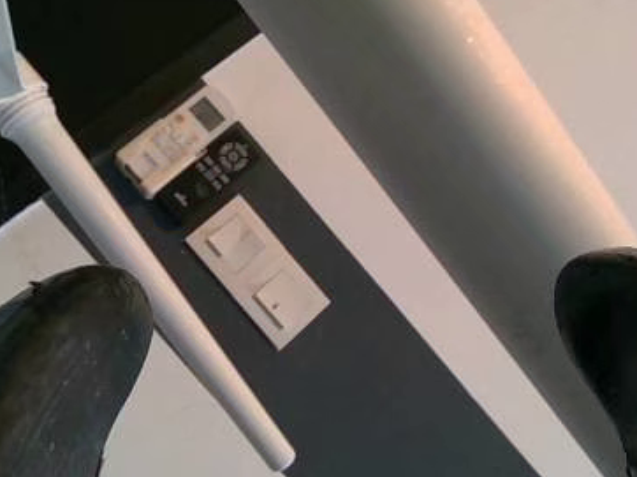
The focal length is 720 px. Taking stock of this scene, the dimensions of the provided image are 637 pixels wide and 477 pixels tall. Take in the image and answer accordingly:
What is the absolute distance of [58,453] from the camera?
7.0cm

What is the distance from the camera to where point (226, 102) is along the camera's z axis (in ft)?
2.335

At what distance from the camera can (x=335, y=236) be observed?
2.357ft

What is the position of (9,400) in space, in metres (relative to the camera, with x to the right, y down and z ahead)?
(-0.028, 0.015, 0.064)

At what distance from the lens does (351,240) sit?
72.0cm

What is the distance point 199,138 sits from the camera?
27.46 inches

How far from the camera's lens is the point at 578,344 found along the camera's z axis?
0.098m

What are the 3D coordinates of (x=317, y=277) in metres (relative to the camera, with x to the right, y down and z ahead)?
(-0.001, 0.038, 0.707)

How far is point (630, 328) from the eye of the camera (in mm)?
87

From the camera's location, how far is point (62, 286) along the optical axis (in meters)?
0.083

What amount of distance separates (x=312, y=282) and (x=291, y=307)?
1.28 inches

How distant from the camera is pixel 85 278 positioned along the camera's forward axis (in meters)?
0.086

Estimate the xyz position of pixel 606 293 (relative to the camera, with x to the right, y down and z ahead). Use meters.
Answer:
(0.037, 0.007, 0.092)
